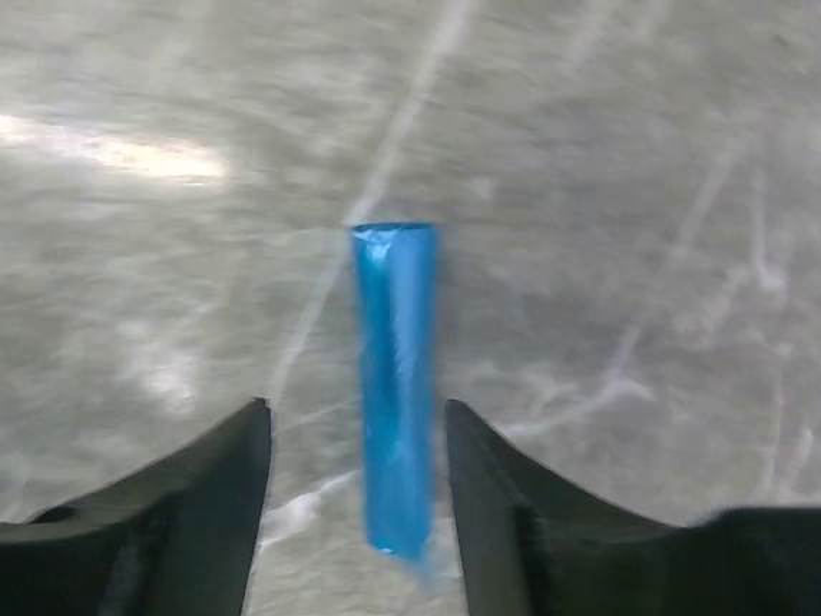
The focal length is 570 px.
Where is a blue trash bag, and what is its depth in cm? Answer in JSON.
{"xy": [393, 254], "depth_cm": 17.3}
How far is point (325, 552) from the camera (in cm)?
23.7
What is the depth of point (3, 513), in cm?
22.2
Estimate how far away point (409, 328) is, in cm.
17.9
